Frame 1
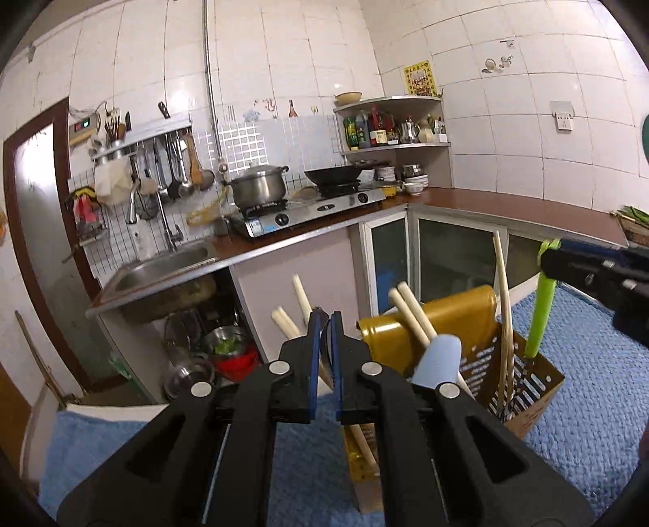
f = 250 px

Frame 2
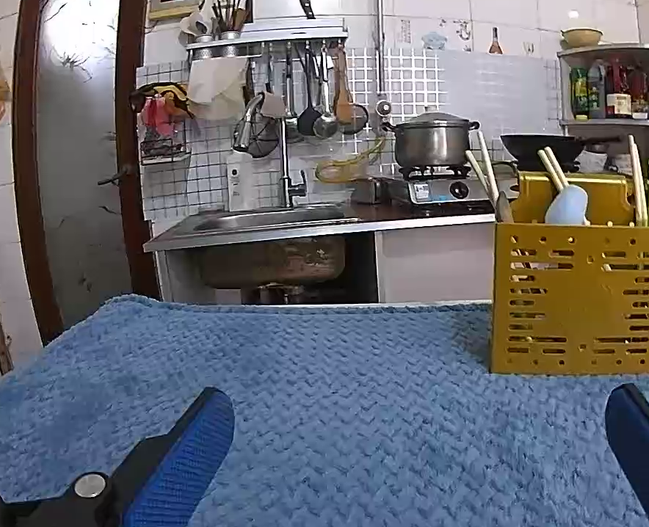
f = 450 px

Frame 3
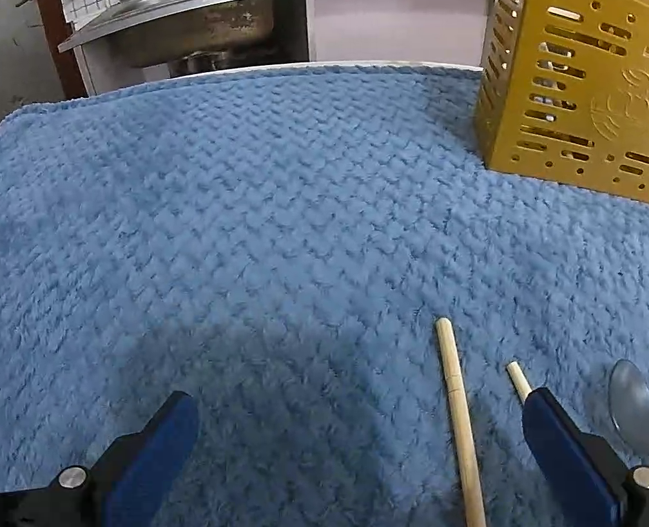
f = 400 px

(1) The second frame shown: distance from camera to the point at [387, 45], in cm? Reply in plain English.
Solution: The photo places the point at [387, 45] at a depth of 161.2 cm.
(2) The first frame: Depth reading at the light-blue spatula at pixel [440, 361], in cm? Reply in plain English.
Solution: In camera coordinates, the light-blue spatula at pixel [440, 361] has a depth of 13.2 cm.
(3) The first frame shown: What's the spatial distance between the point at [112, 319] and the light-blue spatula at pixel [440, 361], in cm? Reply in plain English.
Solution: Measured point to point, the point at [112, 319] and the light-blue spatula at pixel [440, 361] are 106.5 cm apart.
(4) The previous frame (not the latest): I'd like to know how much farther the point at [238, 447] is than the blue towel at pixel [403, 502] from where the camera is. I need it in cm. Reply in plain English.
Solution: Depth-wise, the point at [238, 447] exceeds the blue towel at pixel [403, 502] by 6.7 cm.
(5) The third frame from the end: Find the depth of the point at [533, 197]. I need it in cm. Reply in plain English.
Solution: The z-distance from the camera to the point at [533, 197] is 103.7 cm.
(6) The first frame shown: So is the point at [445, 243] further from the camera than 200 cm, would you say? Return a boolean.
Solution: False
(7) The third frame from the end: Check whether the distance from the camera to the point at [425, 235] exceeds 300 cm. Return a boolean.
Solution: False
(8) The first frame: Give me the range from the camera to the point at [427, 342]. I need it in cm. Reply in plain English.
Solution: The distance from the camera to the point at [427, 342] is 13.9 cm.
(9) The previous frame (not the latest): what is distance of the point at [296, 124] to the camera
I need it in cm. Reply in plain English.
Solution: The estimated depth of the point at [296, 124] from the camera is 154.8 cm.
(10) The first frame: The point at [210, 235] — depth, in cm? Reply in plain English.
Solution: The camera is separated from the point at [210, 235] by 127.8 cm.
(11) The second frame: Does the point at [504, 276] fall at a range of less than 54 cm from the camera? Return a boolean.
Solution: True
